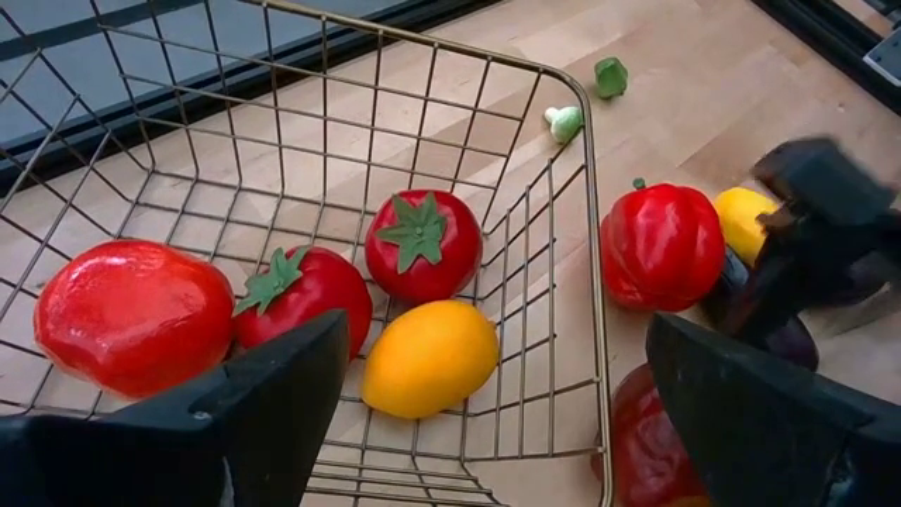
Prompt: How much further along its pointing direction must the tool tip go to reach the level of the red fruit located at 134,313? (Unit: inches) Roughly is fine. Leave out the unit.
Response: 3

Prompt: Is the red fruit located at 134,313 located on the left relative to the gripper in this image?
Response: yes

